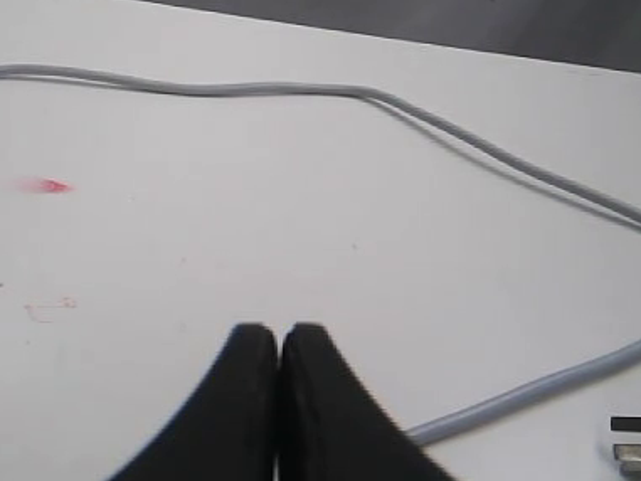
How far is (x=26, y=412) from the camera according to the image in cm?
33.1

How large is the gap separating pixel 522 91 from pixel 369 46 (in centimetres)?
13.1

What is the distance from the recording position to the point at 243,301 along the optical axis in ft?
1.32

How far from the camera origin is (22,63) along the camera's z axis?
1.926 feet

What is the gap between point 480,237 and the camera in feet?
1.55

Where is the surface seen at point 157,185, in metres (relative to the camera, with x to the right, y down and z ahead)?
(-0.095, -0.032, 0.479)

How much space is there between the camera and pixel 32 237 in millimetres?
425

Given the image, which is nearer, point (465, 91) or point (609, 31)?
point (465, 91)

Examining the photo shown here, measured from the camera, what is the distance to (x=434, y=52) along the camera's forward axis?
694 millimetres

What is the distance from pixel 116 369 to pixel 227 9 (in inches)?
35.52

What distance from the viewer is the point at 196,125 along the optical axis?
54.6 cm

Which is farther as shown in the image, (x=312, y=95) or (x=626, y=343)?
(x=312, y=95)

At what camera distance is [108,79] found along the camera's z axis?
0.58m

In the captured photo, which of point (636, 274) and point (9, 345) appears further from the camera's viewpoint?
point (636, 274)

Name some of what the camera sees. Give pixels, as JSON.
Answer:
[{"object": "cord", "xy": [234, 88]}]

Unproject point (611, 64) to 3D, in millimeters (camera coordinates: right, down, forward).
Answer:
(402, -245, 1174)

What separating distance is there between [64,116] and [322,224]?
19.7 centimetres

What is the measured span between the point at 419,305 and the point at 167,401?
13.8cm
